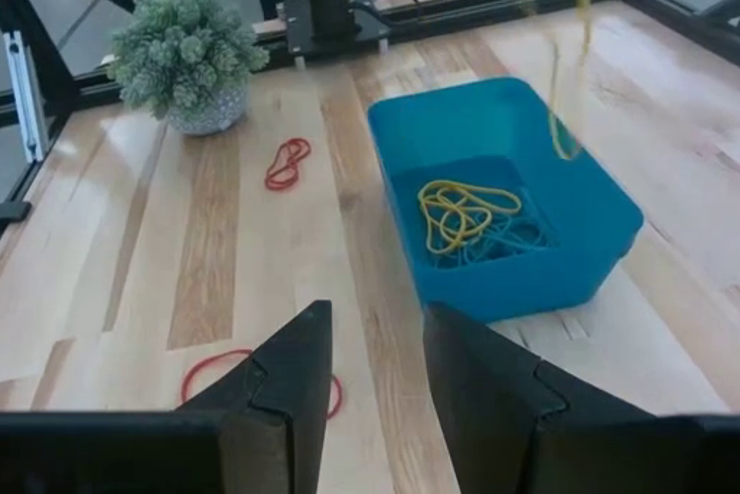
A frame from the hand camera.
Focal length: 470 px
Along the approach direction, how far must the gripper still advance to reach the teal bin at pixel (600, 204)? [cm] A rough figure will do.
17 cm

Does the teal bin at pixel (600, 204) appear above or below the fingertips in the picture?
above

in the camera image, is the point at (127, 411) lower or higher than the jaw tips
lower

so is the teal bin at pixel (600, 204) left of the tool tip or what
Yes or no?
no

